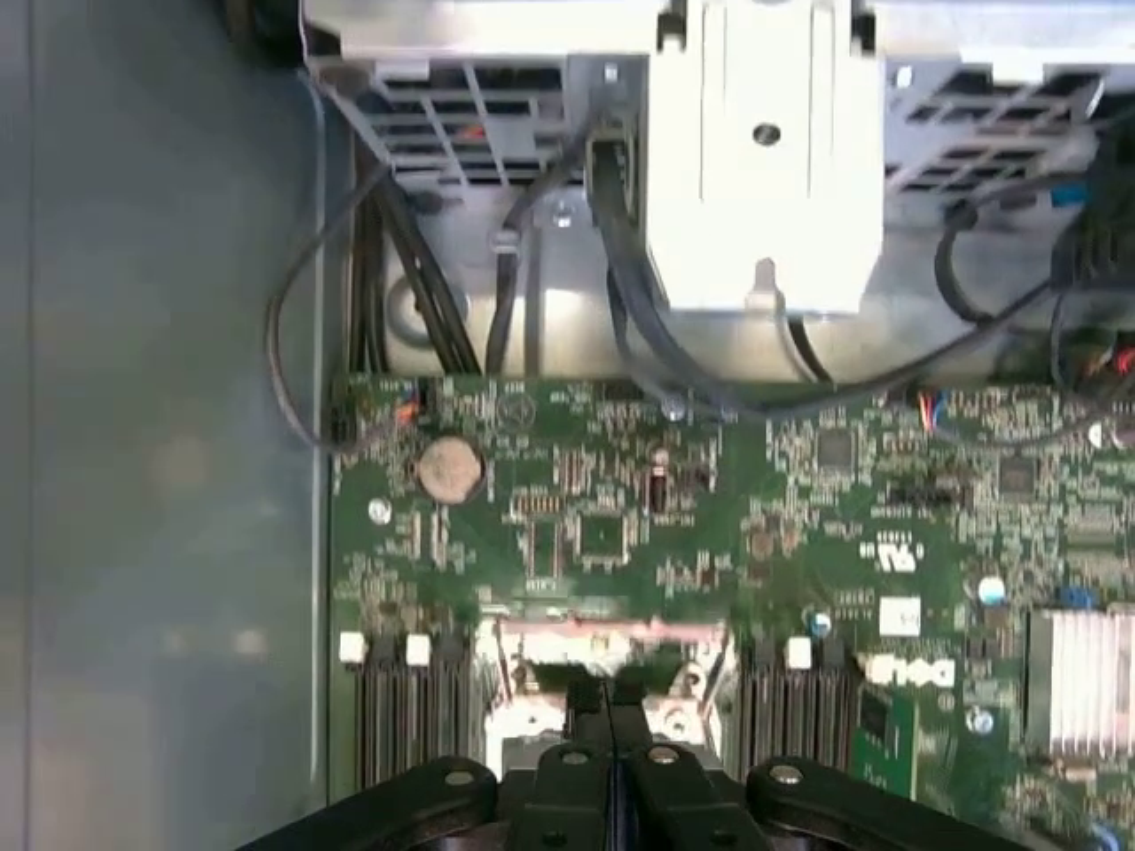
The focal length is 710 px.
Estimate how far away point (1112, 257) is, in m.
0.16
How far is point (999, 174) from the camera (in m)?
0.21
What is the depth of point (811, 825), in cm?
10.1
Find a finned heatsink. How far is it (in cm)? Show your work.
Position in the image: (1082, 663)
Endpoints: (1080, 612), (1080, 754)
Apparent size = 754 - 612 = 142 px
Physical size ≈ 4.4 cm
Depth = focal length × physical size / apparent size = 710 × 4.4 / 142 = 22.0 cm
